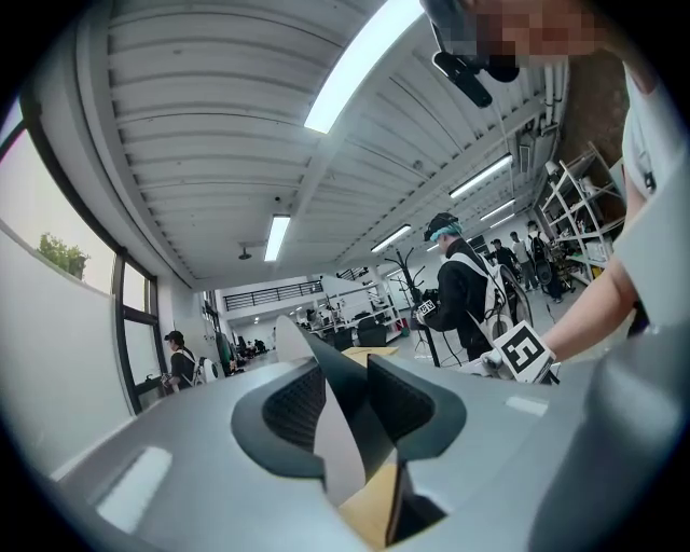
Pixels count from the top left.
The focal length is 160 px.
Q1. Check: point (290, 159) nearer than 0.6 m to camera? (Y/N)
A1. N

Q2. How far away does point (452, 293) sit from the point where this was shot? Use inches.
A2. 28.6 in

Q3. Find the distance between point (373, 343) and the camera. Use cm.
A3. 216.6 cm

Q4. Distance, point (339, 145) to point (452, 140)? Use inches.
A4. 64.0 in

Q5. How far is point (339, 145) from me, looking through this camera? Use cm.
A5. 121.8 cm

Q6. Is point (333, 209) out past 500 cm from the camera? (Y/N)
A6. N

